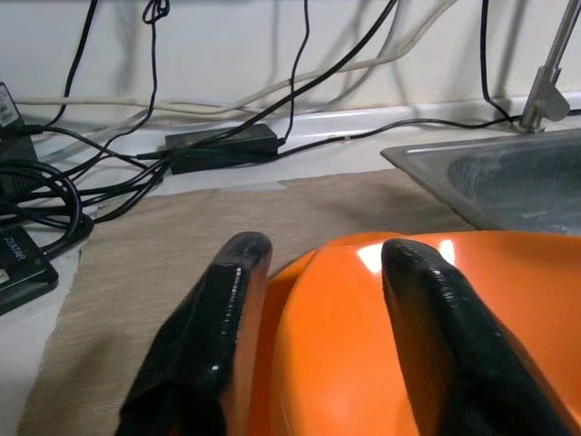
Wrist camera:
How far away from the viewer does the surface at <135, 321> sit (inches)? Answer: 9.5 inches or so.
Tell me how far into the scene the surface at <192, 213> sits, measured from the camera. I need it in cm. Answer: Its depth is about 35.7 centimeters.
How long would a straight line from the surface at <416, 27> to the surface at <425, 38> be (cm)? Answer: I'd say 2.3 centimeters.
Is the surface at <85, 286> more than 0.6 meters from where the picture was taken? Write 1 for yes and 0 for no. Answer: 0
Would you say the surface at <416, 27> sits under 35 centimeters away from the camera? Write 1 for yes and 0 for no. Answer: 0
